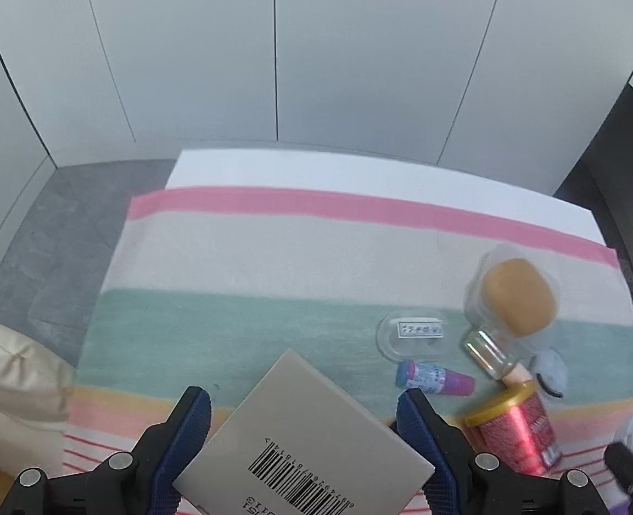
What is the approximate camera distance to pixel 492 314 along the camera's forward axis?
0.225m

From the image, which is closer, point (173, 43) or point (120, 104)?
point (173, 43)

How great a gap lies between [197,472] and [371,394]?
170mm

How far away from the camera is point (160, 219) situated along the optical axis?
0.290 metres

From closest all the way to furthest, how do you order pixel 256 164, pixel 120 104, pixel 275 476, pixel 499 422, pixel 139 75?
pixel 275 476
pixel 499 422
pixel 256 164
pixel 139 75
pixel 120 104

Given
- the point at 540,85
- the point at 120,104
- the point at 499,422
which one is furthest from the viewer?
the point at 120,104

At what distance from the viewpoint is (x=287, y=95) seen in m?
0.807

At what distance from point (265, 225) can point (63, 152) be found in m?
1.166

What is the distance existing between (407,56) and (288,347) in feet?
2.416

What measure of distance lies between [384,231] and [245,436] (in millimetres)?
247

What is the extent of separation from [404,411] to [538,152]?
1.018 m

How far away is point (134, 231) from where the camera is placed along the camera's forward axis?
0.935ft

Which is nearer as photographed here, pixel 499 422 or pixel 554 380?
pixel 499 422

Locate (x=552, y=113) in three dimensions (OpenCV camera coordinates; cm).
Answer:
(63.0, -41.6, 69.1)

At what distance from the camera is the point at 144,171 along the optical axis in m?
0.977

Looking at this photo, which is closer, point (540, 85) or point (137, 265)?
point (137, 265)

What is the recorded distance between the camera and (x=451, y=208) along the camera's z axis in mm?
322

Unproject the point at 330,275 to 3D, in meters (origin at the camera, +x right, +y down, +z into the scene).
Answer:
(0.011, 0.014, 0.267)

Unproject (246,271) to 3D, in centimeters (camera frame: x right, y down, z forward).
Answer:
(-5.6, 1.0, 26.4)

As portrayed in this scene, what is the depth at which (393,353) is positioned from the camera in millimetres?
232

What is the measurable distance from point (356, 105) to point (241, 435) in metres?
0.869

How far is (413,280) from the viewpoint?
0.270 meters

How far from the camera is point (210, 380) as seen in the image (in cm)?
21.4
